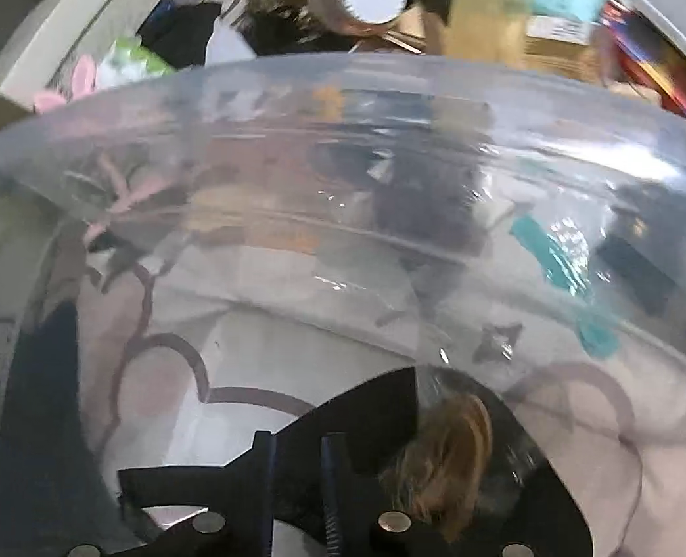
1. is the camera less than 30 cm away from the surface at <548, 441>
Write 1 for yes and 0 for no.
1
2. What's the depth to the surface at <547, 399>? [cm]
Maybe 20.0 cm.
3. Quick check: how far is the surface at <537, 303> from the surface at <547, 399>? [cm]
roughly 5.4 cm
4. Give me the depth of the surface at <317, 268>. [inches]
Approximately 10.6 in.
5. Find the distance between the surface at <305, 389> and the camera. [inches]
Its depth is about 9.8 in.
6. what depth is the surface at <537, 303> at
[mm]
It's roughly 212 mm from the lens.
